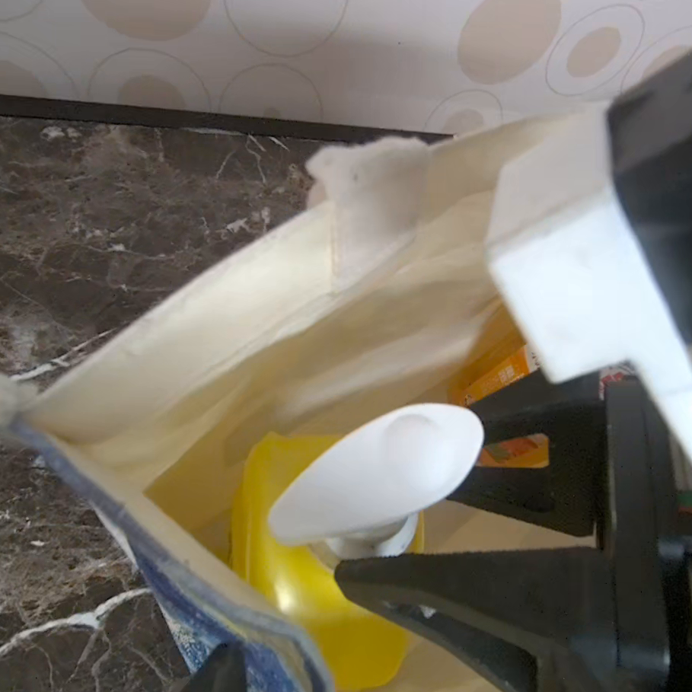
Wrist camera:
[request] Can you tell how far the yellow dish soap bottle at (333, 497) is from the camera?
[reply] approx. 0.129 m
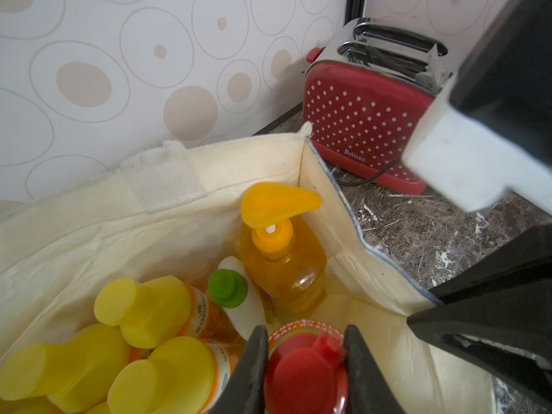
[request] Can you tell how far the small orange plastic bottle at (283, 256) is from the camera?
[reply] approx. 0.203 m
